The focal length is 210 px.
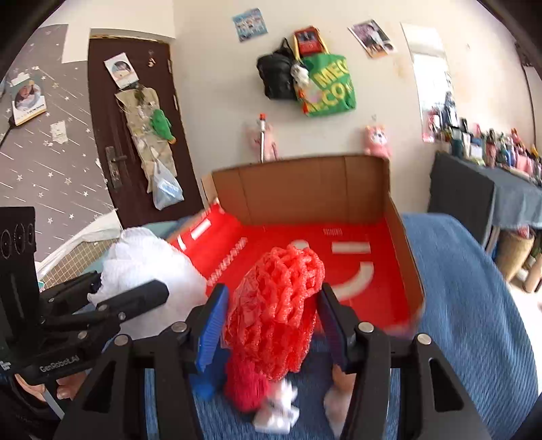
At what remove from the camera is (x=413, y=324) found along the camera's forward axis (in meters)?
0.133

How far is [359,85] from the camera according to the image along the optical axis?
92.6cm

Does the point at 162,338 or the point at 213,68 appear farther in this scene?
the point at 213,68

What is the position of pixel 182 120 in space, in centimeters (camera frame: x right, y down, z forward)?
(-72.5, -93.3, 139.4)

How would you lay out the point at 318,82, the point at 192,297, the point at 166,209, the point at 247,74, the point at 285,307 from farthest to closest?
the point at 166,209 > the point at 247,74 > the point at 318,82 > the point at 192,297 > the point at 285,307

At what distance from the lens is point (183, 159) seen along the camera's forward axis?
146.8 cm

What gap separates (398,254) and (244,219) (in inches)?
12.90

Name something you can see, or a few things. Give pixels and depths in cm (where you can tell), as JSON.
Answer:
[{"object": "white pouf", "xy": [146, 267], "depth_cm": 12.4}, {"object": "brown door", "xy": [136, 135], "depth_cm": 99.0}, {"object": "red foam net", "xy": [278, 305]}, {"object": "blue bedspread", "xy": [474, 305]}]

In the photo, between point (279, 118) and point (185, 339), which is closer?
point (185, 339)

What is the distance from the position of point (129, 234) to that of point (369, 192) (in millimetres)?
360

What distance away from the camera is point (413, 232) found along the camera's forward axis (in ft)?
1.060

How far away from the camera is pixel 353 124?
1077 millimetres

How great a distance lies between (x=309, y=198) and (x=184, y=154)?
4.770 ft

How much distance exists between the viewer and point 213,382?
16.1 centimetres

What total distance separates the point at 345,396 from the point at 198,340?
0.142 m

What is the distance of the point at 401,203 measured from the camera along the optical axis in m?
1.222

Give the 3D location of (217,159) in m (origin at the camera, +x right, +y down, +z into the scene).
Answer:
(-0.423, -0.584, 1.501)

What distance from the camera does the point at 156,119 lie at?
107.2cm
